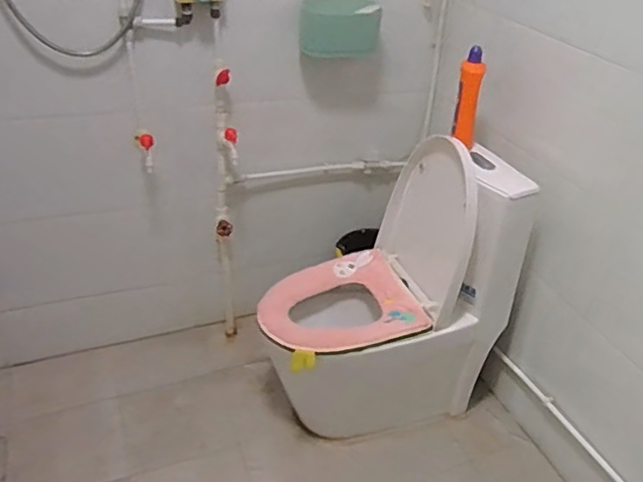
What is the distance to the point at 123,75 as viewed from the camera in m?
1.449

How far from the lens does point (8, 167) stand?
1.475m

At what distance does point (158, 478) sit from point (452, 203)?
3.290ft

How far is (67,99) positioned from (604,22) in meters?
1.297

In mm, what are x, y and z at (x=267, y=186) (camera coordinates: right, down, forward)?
(-162, -166, 1782)

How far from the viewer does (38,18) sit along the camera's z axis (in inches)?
51.26

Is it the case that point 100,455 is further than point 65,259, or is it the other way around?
point 65,259

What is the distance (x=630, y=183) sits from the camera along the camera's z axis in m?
1.341

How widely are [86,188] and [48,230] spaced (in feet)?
0.528

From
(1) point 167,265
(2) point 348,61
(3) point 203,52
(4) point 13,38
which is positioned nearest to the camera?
(4) point 13,38

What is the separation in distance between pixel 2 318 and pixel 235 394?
2.212ft

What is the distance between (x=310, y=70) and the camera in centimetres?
162.4

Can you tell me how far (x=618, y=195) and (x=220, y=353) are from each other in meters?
1.265

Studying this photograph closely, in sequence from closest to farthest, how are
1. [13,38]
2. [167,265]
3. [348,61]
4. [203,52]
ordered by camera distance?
1. [13,38]
2. [203,52]
3. [348,61]
4. [167,265]

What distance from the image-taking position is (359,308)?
5.378 ft

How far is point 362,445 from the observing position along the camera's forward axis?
1.617 meters

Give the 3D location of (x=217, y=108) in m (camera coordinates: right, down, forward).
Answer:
(-0.278, -0.355, 1.580)

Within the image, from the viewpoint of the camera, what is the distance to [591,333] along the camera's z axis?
1445mm

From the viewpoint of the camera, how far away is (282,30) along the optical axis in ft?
4.990

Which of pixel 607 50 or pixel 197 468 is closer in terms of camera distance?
pixel 607 50

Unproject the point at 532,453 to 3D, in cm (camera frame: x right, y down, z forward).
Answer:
(58.4, 58.9, 158.3)

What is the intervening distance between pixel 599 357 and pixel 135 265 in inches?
52.35

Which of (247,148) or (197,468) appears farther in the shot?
(247,148)
